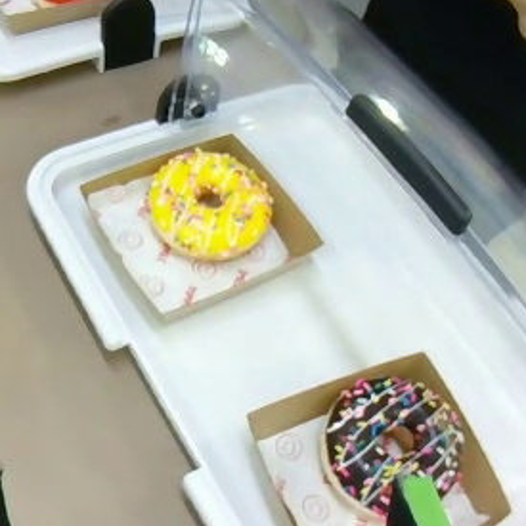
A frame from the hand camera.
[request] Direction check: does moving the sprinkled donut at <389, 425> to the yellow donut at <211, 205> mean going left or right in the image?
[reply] Left
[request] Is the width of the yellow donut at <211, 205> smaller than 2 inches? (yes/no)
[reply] No
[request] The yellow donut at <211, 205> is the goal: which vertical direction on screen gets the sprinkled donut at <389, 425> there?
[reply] Up
